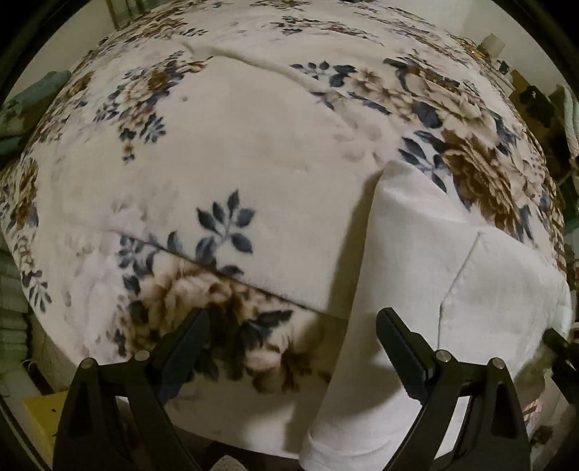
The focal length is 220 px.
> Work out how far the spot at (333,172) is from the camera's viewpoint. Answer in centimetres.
17.8 cm.
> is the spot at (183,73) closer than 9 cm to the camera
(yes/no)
No.
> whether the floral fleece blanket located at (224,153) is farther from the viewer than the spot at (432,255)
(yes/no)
Yes.
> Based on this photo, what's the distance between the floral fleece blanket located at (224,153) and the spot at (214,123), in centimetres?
4.3 cm.
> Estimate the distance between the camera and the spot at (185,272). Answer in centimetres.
18.1 cm.
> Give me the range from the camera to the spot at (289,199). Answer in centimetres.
17.4 cm.
